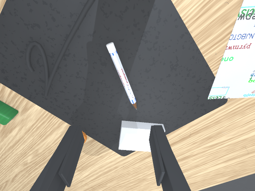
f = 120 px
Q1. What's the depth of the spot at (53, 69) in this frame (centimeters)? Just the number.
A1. 19.1

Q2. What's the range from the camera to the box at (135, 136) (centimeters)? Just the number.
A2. 25.5

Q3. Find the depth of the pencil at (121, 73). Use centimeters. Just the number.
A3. 19.0

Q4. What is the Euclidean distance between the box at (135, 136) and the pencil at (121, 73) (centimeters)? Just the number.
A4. 13.8

